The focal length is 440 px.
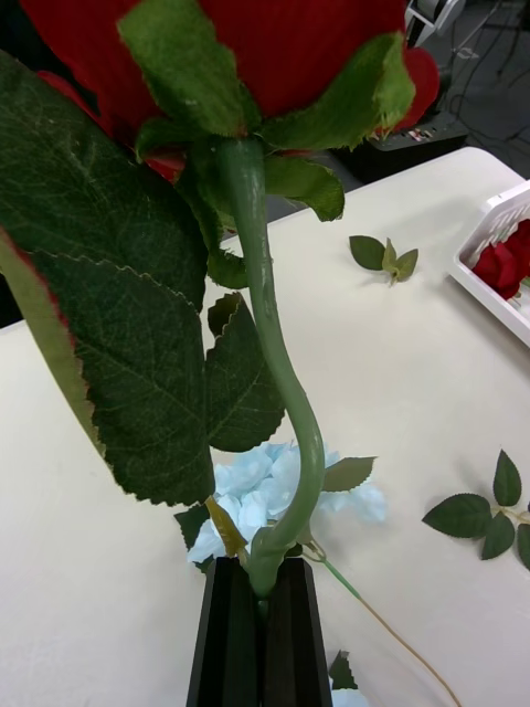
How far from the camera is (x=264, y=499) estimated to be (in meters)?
0.336

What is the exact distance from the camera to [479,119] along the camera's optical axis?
2.792 metres

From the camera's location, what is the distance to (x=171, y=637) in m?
0.348

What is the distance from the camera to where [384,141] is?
6.525 ft

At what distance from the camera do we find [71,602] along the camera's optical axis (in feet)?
1.138

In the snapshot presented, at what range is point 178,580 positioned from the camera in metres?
0.372

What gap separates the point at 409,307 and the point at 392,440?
214 mm

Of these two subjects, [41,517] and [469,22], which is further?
[469,22]

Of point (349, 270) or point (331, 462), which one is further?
point (349, 270)

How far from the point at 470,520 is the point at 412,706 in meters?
0.176

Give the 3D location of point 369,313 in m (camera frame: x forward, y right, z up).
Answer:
(0.592, 0.146, 0.055)

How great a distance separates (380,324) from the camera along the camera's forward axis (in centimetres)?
58.6

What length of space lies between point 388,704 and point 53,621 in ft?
0.921

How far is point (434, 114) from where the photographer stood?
226.0cm

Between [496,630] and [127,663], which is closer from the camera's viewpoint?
[127,663]

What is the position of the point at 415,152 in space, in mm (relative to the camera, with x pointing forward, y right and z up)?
(2065, 735, 966)

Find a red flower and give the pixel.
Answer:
(247, 276)

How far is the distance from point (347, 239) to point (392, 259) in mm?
81
